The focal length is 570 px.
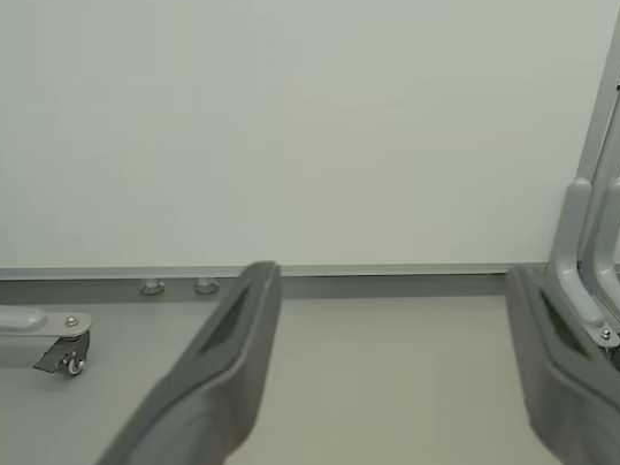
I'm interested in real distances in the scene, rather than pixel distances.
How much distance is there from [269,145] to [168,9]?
8.23 inches

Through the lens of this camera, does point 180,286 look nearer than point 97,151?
No

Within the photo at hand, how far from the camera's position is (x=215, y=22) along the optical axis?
2.381 feet

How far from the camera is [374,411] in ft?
2.418

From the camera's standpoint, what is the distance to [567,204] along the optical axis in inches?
34.01

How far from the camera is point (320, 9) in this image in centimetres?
72.2

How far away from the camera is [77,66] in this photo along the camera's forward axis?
742mm

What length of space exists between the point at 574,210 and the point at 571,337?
0.870 m

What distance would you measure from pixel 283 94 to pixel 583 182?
0.481 metres

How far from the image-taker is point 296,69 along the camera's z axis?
0.757 m

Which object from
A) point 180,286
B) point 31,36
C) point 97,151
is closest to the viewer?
point 31,36

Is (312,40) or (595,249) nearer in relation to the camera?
(312,40)

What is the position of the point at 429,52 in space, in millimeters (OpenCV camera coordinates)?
(162, -243, 753)

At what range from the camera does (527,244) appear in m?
0.907

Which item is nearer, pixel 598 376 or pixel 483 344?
pixel 598 376

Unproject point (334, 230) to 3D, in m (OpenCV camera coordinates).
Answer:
(0.040, -0.003, 0.875)

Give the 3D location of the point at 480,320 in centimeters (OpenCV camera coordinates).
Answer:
(28.3, 14.5, 90.4)

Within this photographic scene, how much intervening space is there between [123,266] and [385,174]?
419mm

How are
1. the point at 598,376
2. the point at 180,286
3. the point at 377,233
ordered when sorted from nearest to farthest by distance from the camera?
the point at 598,376, the point at 377,233, the point at 180,286

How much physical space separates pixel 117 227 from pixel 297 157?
0.918 feet

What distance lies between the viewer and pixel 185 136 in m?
0.792

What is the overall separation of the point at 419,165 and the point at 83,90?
0.462 metres

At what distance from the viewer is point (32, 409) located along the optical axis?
74.7 centimetres
